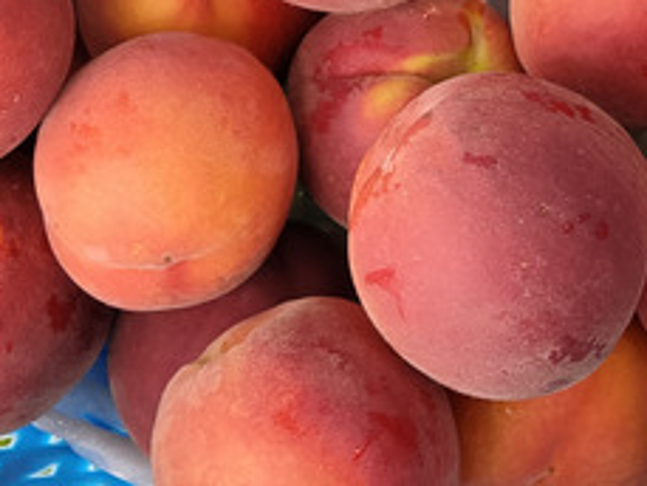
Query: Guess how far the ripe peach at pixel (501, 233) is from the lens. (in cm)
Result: around 43.0 centimeters
